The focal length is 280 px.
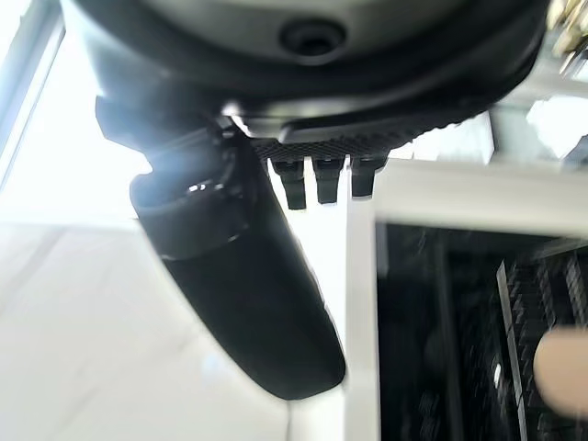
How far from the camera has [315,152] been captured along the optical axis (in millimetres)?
81

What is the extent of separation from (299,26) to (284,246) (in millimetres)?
41

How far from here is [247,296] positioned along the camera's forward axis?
63 millimetres

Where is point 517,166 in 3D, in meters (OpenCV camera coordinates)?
(0.361, -0.102, 0.446)

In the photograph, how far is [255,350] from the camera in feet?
0.229

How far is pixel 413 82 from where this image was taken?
0.048m

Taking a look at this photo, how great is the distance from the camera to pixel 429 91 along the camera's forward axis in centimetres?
5.0

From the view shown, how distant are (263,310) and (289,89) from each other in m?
0.047

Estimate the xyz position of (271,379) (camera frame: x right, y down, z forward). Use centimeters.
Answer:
(-0.6, 4.1, 7.5)

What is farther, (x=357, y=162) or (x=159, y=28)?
(x=357, y=162)

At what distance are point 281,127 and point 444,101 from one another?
0.031 meters

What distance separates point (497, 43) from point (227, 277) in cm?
6.3

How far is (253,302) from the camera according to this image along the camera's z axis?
2.53 inches

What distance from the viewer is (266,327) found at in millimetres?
68

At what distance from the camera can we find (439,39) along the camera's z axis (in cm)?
4.3

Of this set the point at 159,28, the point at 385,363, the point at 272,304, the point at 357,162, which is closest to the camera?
the point at 159,28

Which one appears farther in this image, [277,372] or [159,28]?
[277,372]

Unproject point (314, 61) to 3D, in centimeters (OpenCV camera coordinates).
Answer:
(0.3, -2.8, 4.6)

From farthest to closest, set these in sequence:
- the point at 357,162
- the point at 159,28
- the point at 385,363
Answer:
the point at 385,363
the point at 357,162
the point at 159,28

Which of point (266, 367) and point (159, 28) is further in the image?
point (266, 367)

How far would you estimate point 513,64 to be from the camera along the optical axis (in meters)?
0.047

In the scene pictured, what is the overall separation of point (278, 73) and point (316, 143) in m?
0.031
